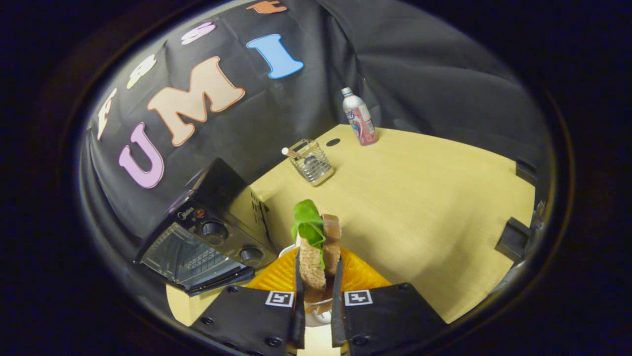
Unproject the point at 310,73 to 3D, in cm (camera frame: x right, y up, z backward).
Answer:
(-4.2, 55.8, -55.3)

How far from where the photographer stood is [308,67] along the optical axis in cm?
53.0

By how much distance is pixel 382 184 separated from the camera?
0.297 m

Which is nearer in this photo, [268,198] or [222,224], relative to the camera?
[222,224]

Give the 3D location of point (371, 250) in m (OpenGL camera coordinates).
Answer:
(0.071, -0.105, -0.201)

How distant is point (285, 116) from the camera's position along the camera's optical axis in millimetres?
617

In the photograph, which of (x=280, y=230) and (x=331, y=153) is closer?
(x=280, y=230)

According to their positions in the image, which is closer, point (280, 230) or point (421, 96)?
point (280, 230)

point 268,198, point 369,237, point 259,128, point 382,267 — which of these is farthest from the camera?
point 259,128

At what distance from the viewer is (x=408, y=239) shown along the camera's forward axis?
18.7cm

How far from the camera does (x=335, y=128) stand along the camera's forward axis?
2.315 feet

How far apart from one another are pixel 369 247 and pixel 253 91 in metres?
0.686

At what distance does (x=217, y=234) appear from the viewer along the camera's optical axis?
0.555 ft

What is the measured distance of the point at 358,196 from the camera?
29.9cm

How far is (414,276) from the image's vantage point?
141 mm

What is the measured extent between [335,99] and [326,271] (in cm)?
79.0

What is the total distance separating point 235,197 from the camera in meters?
0.267

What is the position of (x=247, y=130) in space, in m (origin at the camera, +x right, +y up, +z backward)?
(-0.295, 0.247, -0.573)

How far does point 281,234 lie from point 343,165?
0.244 metres

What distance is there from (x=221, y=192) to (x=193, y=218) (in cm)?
8.4

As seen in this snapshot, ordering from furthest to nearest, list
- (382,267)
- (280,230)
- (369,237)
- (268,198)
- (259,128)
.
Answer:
(259,128) → (268,198) → (280,230) → (369,237) → (382,267)

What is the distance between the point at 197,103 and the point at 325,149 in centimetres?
55.8

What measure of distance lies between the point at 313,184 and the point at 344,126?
43.6 cm
